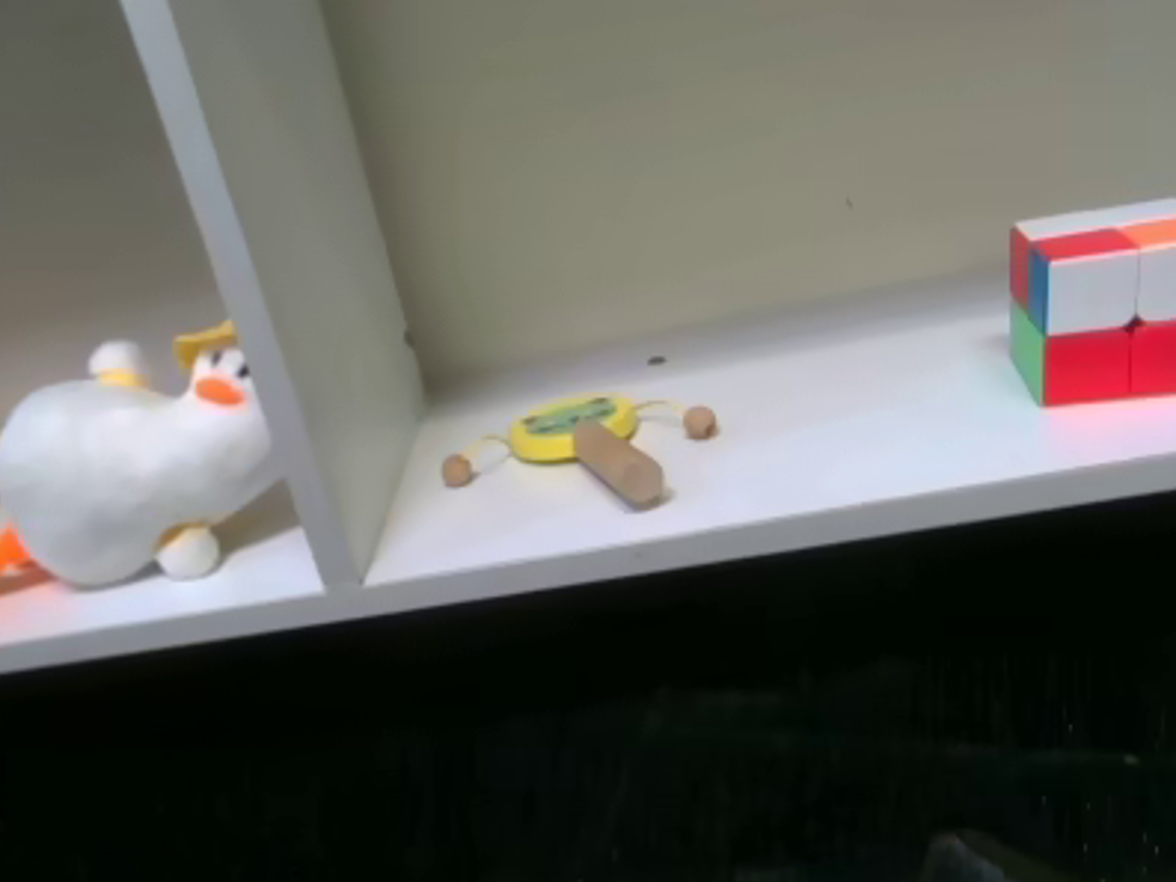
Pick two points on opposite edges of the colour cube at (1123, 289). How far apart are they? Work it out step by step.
Physical size ≈ 6.6 cm
Edge pixels: (1116, 207), (1134, 397)
Apparent size = √((1134 − 1116)² + (397 − 207)²) = 191 px
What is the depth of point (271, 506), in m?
0.384
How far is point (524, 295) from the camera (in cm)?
47.9
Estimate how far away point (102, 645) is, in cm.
34.5
